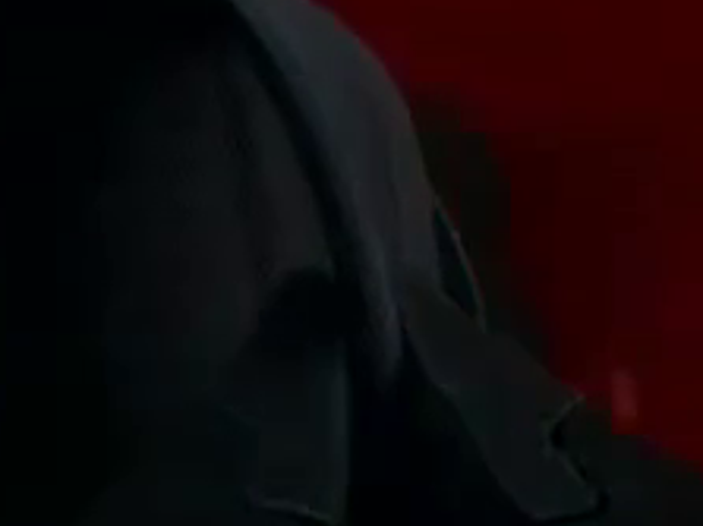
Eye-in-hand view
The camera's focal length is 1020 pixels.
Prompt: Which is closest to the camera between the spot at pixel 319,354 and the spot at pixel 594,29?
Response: The spot at pixel 319,354.

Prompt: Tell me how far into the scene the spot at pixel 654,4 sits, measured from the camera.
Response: Roughly 40.7 centimeters.

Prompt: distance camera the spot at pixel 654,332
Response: Roughly 45.0 centimeters.

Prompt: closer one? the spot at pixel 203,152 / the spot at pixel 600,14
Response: The spot at pixel 203,152.

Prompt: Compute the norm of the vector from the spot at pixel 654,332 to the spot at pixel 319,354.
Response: Roughly 38.8 centimeters.

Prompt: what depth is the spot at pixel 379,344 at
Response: Roughly 9.0 centimeters.

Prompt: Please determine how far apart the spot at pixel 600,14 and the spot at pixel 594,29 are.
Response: Roughly 1.1 centimeters.

